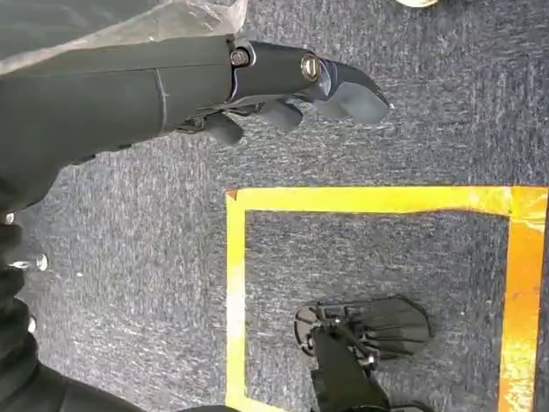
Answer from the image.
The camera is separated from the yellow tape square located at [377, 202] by 66.4 cm.
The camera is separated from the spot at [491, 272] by 58.0 cm.
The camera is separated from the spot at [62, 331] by 115.5 cm.
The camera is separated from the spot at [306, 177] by 72.8 cm.
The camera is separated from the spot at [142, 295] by 97.0 cm.
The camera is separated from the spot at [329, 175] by 70.4 cm.
